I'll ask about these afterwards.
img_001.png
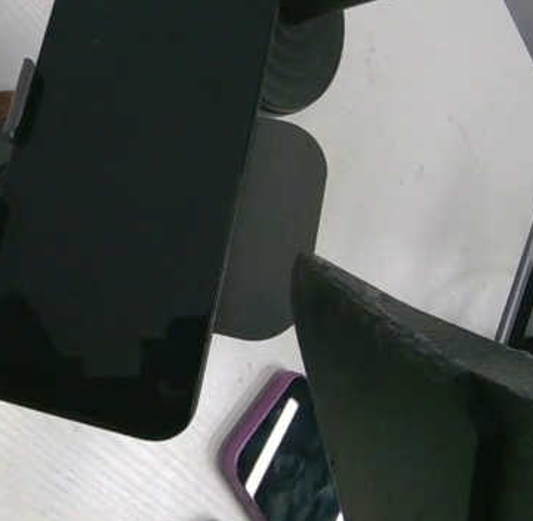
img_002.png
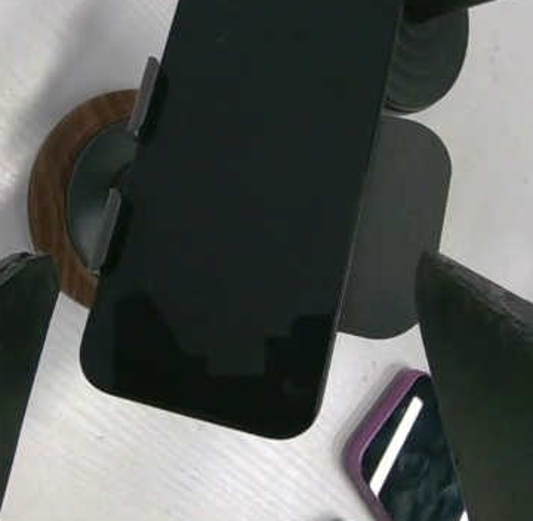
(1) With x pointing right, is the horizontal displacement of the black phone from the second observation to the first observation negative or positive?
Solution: negative
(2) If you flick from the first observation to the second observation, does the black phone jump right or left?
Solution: right
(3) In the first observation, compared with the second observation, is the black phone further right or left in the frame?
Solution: left
